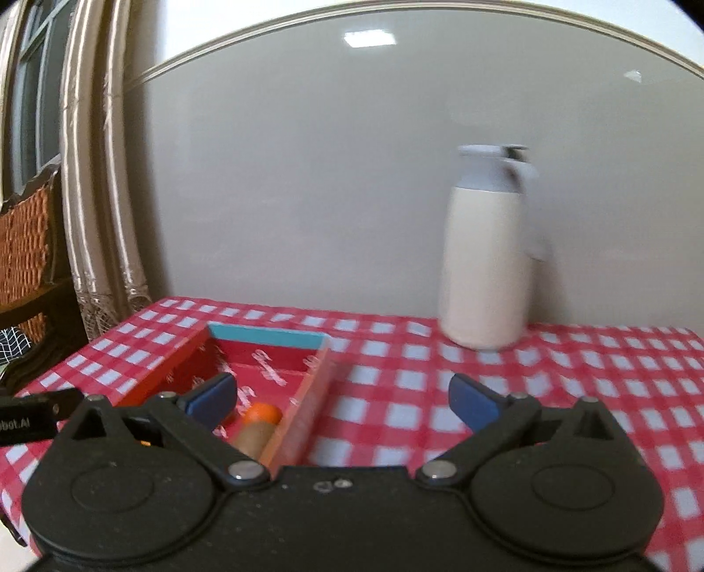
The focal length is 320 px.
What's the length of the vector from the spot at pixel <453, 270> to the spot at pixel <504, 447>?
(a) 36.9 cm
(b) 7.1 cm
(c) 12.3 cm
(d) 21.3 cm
a
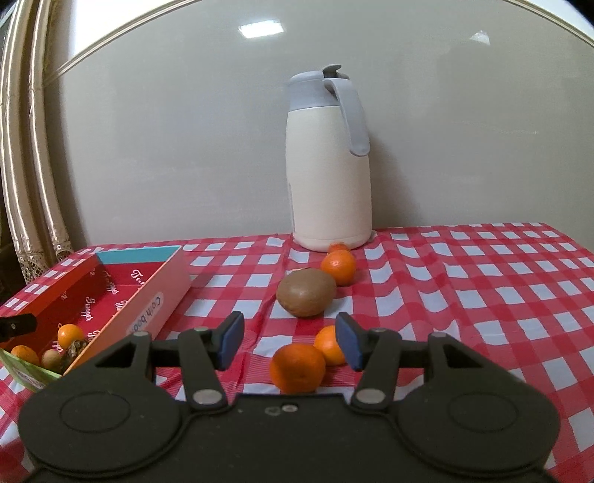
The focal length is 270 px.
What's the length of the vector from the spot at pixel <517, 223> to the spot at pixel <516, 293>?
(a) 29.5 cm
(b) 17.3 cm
a
